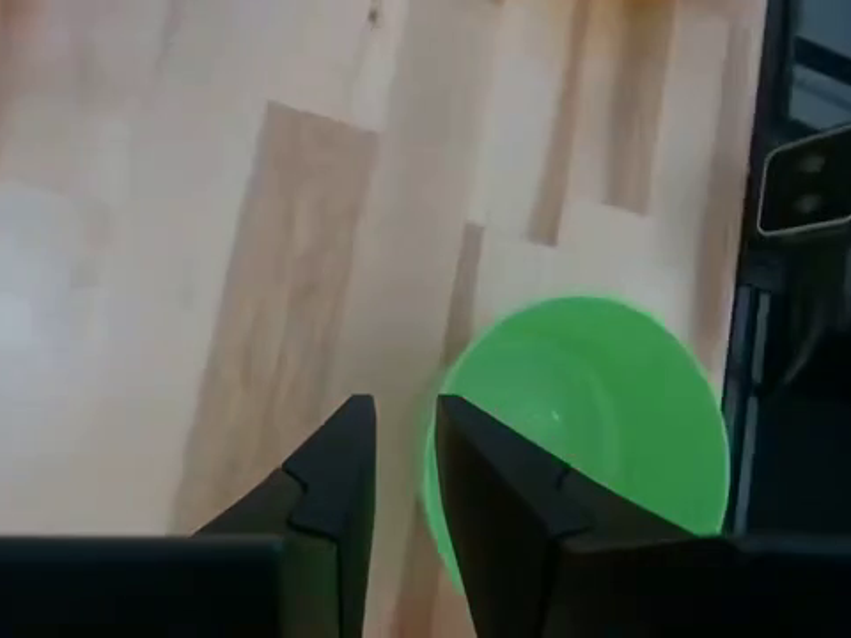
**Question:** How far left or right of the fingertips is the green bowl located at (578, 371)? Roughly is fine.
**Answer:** Right: 0.08 m.

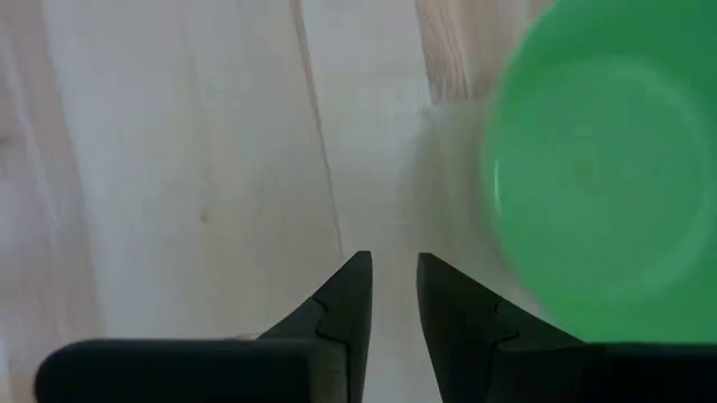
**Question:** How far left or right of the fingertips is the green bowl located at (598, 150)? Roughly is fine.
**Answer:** Right: 0.08 m.

